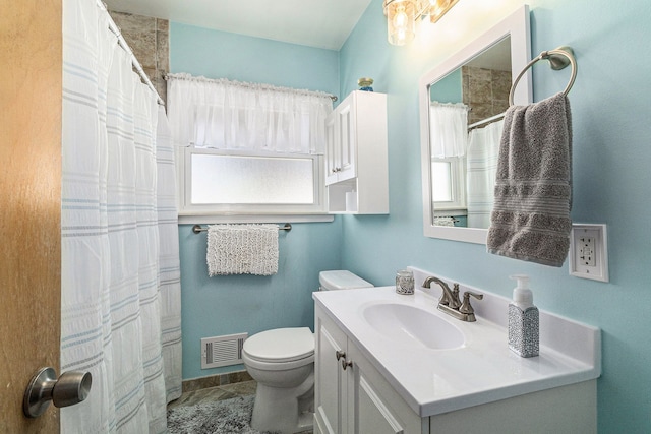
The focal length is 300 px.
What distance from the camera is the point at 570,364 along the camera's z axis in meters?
0.71

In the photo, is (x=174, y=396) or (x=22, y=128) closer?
(x=22, y=128)

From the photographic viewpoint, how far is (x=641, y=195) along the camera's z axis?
63cm

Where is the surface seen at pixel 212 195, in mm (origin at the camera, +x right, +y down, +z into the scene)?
(-812, -153, 2121)

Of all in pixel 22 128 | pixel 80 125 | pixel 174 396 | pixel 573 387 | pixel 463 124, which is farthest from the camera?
pixel 174 396

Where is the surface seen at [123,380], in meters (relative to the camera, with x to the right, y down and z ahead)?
(-0.78, 0.64, 1.15)

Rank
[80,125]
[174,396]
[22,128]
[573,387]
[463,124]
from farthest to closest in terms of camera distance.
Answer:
[174,396] → [463,124] → [80,125] → [573,387] → [22,128]

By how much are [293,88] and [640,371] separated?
2.19 m

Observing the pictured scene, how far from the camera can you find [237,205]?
2154mm

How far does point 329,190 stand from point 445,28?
3.89ft

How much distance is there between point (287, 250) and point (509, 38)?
5.68 ft

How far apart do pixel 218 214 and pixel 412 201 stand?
4.30 feet

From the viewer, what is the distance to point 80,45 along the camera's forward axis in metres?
0.88

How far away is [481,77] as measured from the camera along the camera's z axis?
41.0 inches

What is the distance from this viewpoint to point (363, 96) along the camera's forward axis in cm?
163

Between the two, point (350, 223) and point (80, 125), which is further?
point (350, 223)

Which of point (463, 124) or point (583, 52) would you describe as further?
point (463, 124)

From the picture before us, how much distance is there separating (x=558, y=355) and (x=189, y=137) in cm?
213

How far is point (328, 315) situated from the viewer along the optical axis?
1168 millimetres

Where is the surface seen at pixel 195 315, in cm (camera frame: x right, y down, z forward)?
(-88, 67, 201)

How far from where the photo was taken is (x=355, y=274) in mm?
2033

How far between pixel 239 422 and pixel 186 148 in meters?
1.75

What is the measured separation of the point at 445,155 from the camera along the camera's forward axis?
4.00ft
